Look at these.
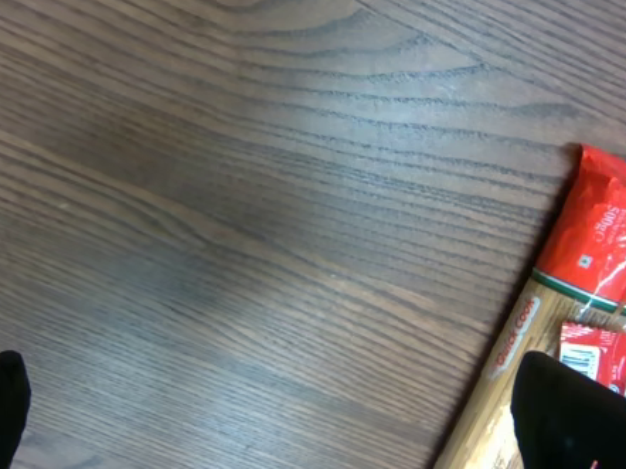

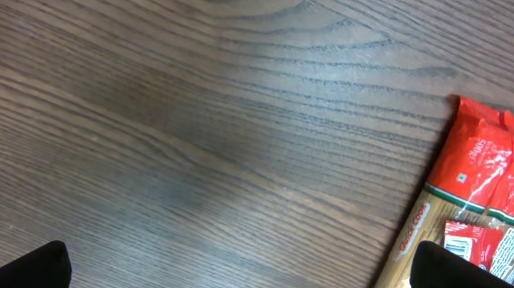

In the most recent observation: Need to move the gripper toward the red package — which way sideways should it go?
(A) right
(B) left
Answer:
A
